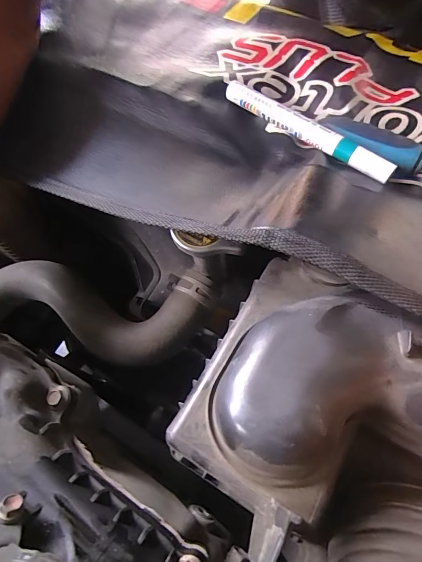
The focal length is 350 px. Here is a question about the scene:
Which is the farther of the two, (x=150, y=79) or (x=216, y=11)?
(x=216, y=11)

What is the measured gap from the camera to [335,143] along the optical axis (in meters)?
0.25

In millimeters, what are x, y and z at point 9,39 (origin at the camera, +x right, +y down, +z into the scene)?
(-156, -187, 270)

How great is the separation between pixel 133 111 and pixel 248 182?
11.4 cm

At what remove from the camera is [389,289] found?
175 mm

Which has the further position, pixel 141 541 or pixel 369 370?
pixel 141 541

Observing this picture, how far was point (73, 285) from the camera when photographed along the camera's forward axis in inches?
13.15

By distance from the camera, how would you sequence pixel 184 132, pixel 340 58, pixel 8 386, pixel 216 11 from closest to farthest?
pixel 8 386 → pixel 184 132 → pixel 340 58 → pixel 216 11

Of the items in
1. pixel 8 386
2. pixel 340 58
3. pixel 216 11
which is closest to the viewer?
pixel 8 386

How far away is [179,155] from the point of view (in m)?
0.27

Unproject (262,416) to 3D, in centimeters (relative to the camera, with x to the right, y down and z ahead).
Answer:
(2.3, 6.0, 15.4)

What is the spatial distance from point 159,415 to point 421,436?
0.33 metres

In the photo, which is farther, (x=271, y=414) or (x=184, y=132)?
(x=184, y=132)

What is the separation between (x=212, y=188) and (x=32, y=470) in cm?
21.5

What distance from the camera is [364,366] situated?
164 mm

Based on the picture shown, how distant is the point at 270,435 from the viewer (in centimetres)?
15.0

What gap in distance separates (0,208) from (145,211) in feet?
0.80

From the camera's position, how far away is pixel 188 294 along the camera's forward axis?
0.30 m

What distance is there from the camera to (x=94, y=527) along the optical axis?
0.638ft

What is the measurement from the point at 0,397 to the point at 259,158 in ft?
0.81

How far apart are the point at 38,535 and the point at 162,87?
316 millimetres

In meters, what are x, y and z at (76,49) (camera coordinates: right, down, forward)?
(-0.120, -0.208, 0.314)

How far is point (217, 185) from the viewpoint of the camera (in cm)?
25.5
